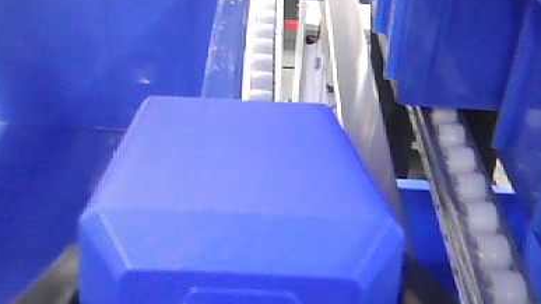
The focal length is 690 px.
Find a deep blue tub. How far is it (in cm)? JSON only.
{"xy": [3, 20], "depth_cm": 55.2}
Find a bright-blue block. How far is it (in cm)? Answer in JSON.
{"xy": [239, 231], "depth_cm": 8.8}
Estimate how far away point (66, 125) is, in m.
0.603
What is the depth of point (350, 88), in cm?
63.6
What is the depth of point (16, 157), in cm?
56.7
